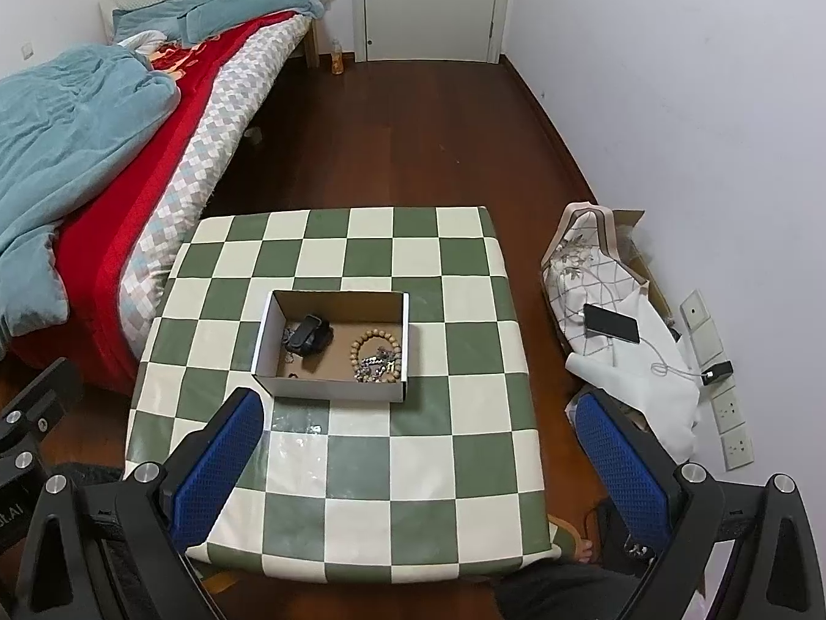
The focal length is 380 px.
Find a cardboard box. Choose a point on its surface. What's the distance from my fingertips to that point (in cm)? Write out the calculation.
Where the fingertips would meet: pixel (422, 388), depth: about 12.9 cm
Cardboard box: pixel (337, 382), depth: about 40.3 cm
Forward = object depth - fingertip depth = 40.3 - 12.9 = 27.4 cm
Right of the fingertips: about -9.1 cm
Down from the fingertips: about 7.2 cm
Distance = sqrt(forward^2 + right^2 + down^2) = sqrt(27.4^2 + (-9.1)^2 + 7.2^2) = 29.8 cm
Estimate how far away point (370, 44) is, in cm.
202.7
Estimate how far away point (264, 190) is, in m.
1.355
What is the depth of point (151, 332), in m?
0.495
